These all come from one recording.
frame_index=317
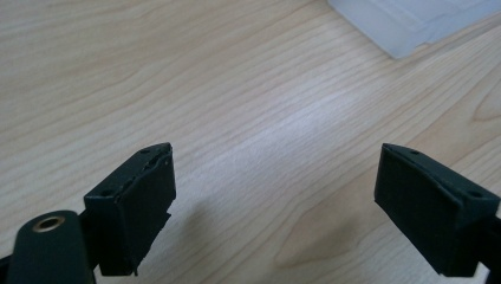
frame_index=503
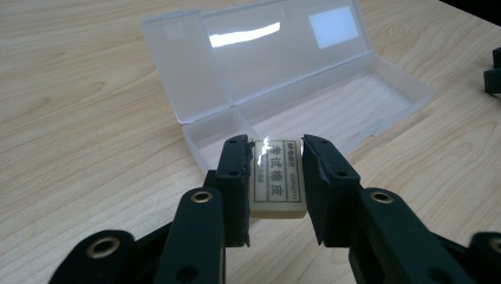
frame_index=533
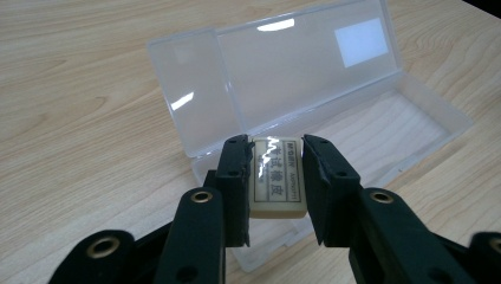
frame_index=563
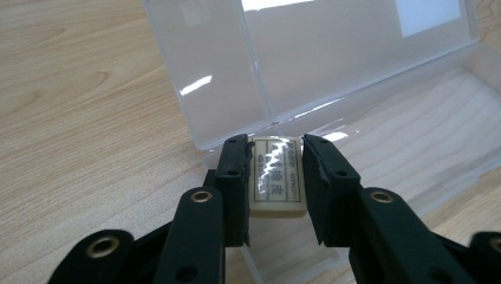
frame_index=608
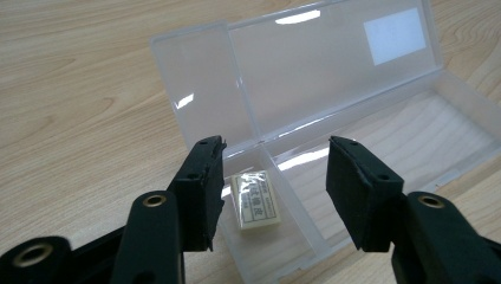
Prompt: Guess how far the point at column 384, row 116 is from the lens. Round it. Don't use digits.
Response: Twenty centimetres.

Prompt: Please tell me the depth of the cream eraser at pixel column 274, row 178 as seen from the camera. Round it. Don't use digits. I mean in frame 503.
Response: Ten centimetres.

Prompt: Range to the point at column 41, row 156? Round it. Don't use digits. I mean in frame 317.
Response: Thirteen centimetres.

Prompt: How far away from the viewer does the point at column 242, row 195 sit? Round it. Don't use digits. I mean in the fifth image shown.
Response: Sixteen centimetres.

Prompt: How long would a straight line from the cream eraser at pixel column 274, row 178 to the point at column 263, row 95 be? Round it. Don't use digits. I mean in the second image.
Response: Twelve centimetres.

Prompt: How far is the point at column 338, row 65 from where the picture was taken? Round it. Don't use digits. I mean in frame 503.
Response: Twenty-five centimetres.

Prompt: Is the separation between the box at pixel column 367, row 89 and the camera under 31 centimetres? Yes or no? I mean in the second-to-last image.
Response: Yes.

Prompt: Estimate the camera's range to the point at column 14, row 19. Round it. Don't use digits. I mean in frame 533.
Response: Twenty-six centimetres.

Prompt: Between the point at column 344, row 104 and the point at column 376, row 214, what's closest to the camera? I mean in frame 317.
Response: The point at column 376, row 214.

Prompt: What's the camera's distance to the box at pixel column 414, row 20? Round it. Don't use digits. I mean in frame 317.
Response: Fourteen centimetres.

